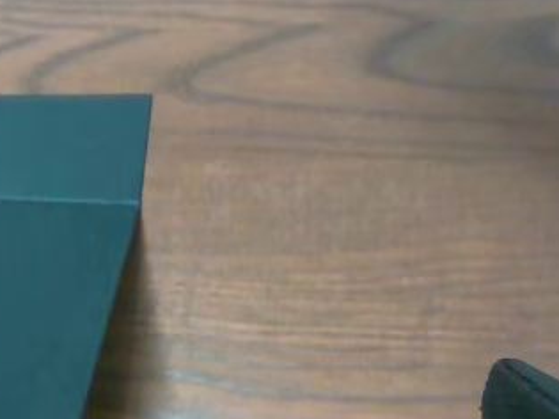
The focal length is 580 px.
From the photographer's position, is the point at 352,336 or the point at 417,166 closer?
the point at 352,336

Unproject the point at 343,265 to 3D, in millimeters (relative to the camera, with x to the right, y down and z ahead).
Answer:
(37, 33, 354)

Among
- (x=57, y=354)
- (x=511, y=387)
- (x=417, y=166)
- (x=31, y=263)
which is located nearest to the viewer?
(x=511, y=387)

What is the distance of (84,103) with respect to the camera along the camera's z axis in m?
0.384

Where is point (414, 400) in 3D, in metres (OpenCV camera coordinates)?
(0.073, 0.106, 0.335)

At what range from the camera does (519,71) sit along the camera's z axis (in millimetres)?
378

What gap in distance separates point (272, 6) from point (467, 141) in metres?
0.157

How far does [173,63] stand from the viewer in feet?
1.282

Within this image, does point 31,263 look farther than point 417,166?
No

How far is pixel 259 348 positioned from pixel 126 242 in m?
0.102

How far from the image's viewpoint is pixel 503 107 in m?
0.374

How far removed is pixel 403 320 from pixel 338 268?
0.046m

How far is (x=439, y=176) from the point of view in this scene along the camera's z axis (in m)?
0.365

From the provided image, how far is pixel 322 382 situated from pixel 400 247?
91 mm

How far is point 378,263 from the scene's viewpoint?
35.3 centimetres

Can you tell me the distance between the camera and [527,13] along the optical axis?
388mm

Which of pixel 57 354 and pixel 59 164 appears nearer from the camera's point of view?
pixel 57 354

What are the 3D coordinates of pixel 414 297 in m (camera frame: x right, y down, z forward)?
(0.076, 0.050, 0.348)

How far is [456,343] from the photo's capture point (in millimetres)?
342

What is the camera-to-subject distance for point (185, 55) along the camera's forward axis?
391 millimetres

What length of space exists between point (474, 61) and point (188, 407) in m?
0.277

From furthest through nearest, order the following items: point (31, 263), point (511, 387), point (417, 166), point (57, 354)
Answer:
point (417, 166) > point (31, 263) > point (57, 354) > point (511, 387)

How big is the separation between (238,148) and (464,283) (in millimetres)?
157
